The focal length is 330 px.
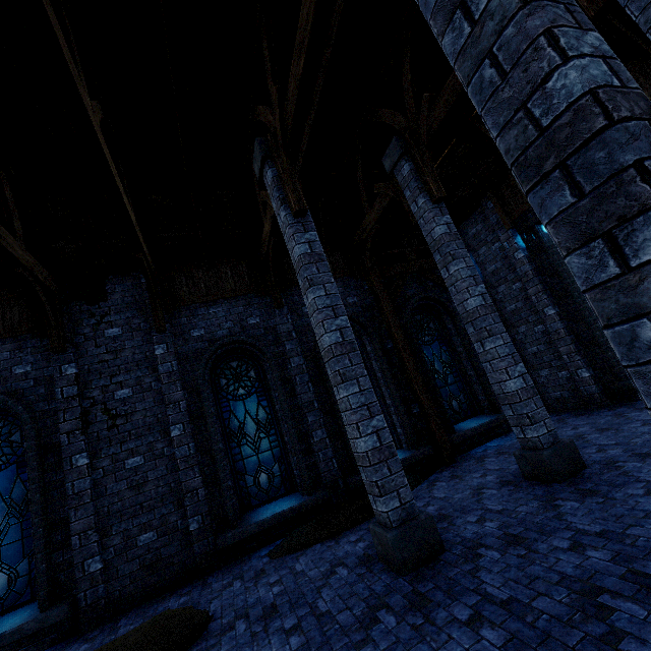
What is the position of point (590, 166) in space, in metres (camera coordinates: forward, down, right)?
(1.52, -0.74, 1.23)

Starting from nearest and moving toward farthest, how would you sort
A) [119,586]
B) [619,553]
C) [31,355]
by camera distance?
[619,553] < [119,586] < [31,355]

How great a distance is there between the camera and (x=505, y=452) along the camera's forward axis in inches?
312

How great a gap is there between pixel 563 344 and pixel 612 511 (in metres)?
6.71

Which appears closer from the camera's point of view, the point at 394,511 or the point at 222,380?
the point at 394,511

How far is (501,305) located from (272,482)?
9244 millimetres

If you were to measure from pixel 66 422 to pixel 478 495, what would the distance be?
27.1ft

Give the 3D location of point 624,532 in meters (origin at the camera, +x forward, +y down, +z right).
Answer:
(3.55, 2.26, 3.25)

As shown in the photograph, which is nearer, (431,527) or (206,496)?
(431,527)

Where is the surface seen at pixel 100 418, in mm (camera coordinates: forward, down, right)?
(7027, 2009, -4864)

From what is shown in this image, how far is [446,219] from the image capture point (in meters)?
6.73

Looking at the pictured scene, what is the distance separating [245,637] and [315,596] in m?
0.95

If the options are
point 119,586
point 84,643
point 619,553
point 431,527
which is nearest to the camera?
point 619,553

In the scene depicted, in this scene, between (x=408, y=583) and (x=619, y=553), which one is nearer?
(x=619, y=553)

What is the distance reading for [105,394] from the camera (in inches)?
284

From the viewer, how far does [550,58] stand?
5.20ft

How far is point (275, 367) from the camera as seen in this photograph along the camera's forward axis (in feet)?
26.8

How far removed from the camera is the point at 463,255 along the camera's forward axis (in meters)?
6.50

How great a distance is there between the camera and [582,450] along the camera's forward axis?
20.8ft

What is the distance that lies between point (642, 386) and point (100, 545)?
8.52 meters

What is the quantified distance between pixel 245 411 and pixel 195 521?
8.20ft

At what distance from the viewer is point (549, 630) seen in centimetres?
267

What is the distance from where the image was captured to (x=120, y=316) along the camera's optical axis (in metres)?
7.85
